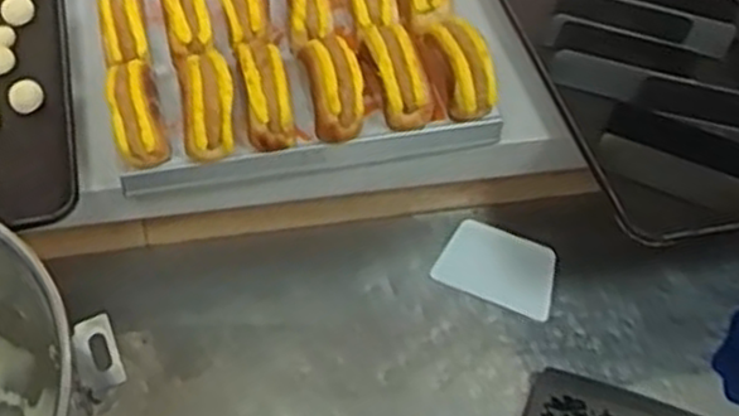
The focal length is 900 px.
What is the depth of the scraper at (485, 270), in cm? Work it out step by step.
Edge pixels: (437, 257), (552, 301)
Physical size ~ 13.8 cm
Apparent size = sqrt((552 - 437)**2 + (301 - 257)**2) = 123 px
Depth = focal length * physical size / apparent size = 900 * 13.8 / 123 = 101.0 cm
